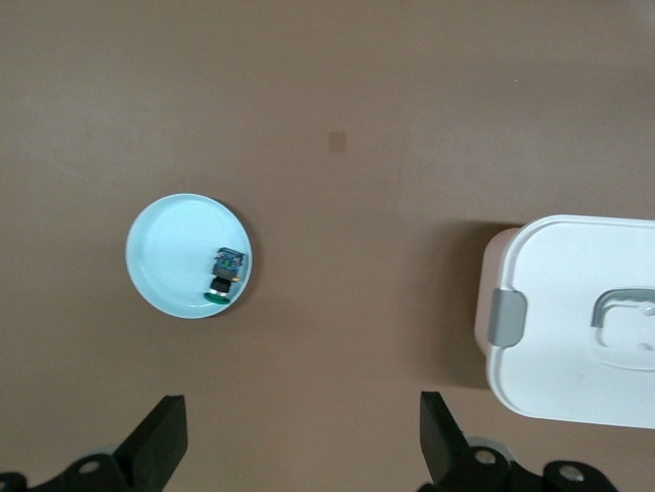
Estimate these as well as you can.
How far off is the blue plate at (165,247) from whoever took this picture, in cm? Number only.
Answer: 59.2
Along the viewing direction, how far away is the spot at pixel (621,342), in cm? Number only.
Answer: 43.6
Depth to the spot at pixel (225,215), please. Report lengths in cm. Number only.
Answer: 58.1
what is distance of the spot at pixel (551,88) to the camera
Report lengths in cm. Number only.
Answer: 55.4
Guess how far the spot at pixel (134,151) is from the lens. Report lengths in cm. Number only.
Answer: 58.0
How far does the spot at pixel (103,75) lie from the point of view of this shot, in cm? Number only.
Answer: 56.7
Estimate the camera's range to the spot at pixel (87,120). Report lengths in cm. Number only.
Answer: 57.6
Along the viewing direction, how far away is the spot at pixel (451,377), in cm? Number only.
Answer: 60.9
